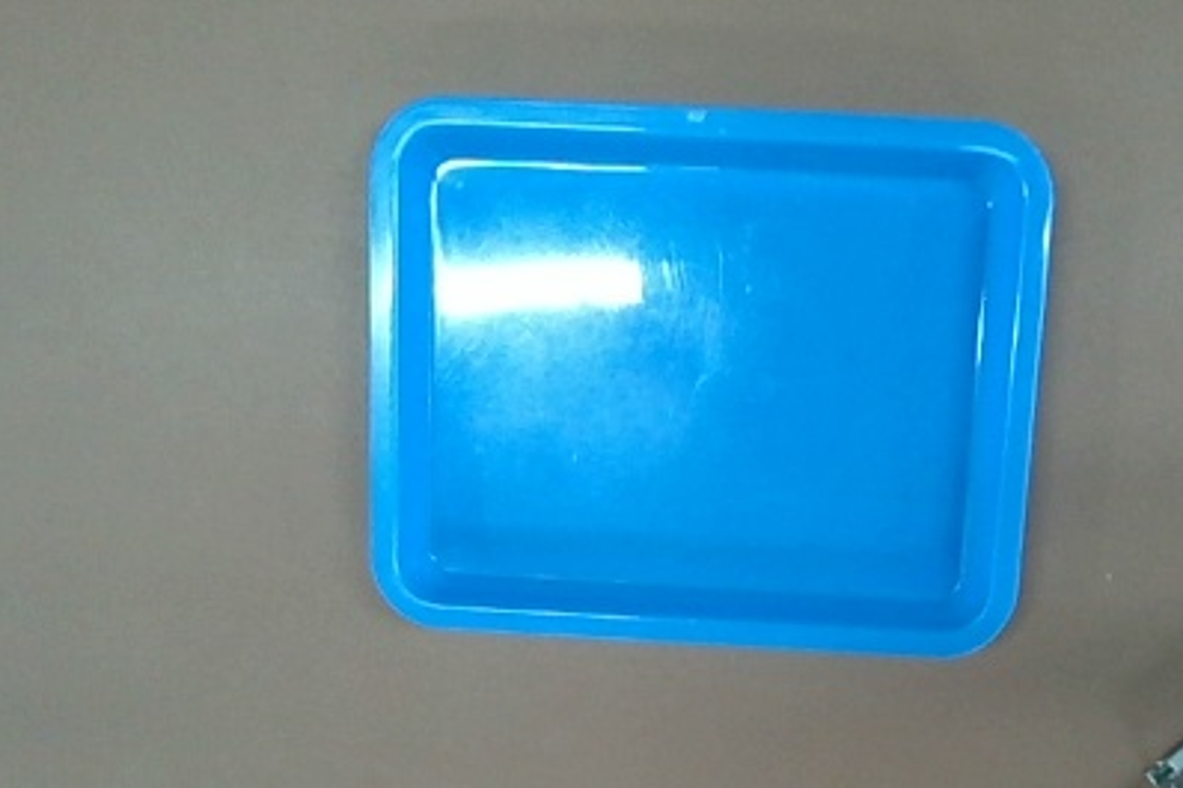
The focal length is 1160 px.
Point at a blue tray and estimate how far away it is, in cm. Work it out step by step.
Location: (711, 373)
Opposite edges: (369, 358), (1040, 393)
Size in the image = √((1040 − 369)² + (393 − 358)²) = 672 px
Actual size ≈ 33.8 cm
Depth = focal length × actual size / size in the image = 1160 × 33.8 / 672 = 58.3 cm
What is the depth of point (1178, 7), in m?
0.567
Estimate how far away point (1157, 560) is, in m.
0.616
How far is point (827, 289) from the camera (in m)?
0.594
